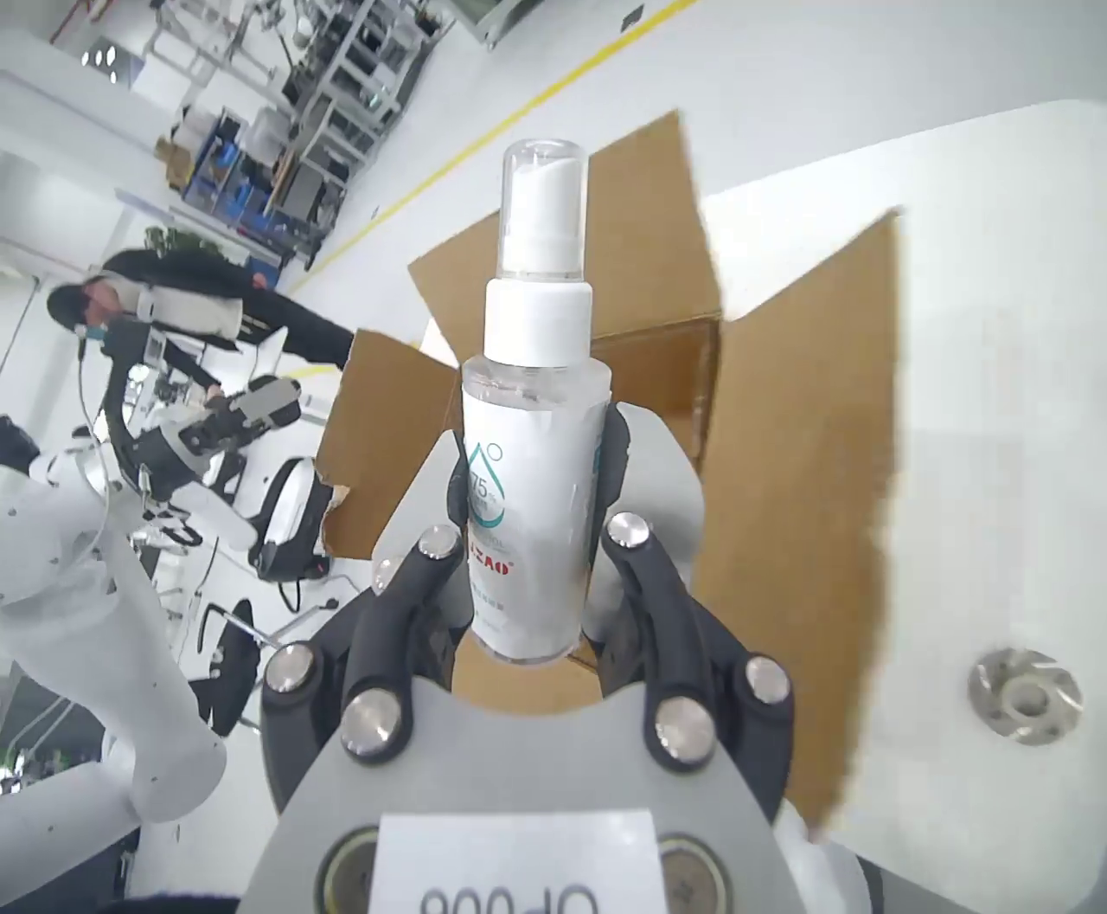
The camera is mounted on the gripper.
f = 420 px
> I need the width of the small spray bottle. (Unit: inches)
1.5
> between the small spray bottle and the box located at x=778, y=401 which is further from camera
box
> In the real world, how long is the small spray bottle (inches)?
5.6
